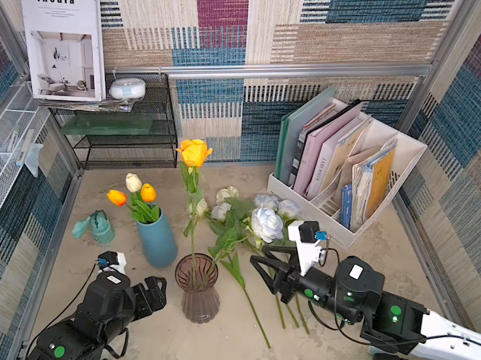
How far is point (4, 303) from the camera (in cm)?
84.6
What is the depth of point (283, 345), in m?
0.825
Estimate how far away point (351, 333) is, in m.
0.846
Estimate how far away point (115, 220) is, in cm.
107.5
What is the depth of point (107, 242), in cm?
101.3
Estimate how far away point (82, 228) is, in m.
0.841
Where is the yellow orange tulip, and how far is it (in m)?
(148, 193), 0.722 m
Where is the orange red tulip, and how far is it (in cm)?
(119, 198), 74.3 cm
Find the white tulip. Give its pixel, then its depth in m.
(133, 183), 0.746 m
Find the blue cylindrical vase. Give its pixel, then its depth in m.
(156, 236), 0.813 m
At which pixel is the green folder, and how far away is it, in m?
(286, 158), 1.001 m
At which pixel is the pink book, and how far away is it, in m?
(302, 181), 0.996 m
